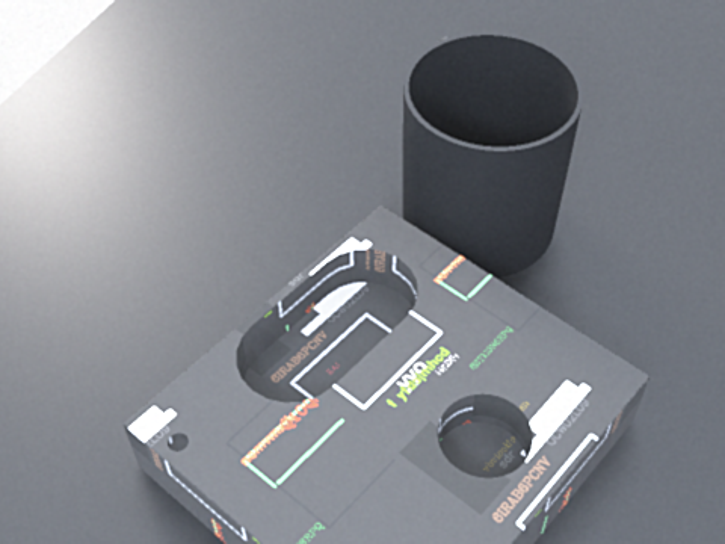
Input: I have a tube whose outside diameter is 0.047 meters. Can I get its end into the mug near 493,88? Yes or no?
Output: Yes.
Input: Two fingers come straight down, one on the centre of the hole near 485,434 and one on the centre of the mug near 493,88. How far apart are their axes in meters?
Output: 0.171
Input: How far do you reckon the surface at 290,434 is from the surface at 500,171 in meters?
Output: 0.166
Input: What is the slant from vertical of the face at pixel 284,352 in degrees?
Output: 90
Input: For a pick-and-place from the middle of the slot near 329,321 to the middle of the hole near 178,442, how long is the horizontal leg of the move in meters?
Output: 0.096
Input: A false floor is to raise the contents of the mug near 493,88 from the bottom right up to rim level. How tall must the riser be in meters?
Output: 0.094
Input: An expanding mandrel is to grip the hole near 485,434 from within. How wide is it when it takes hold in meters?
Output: 0.044
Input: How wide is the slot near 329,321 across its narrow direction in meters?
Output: 0.055
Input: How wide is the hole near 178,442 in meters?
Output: 0.010
